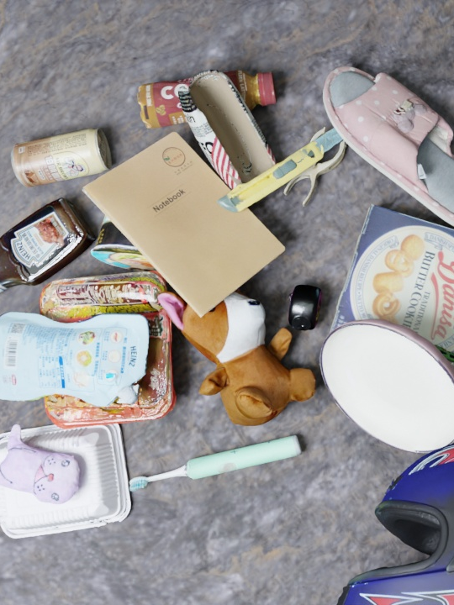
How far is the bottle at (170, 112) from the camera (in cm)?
100.2
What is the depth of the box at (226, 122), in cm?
96.8
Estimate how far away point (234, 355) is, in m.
0.878
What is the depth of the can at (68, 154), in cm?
100.9
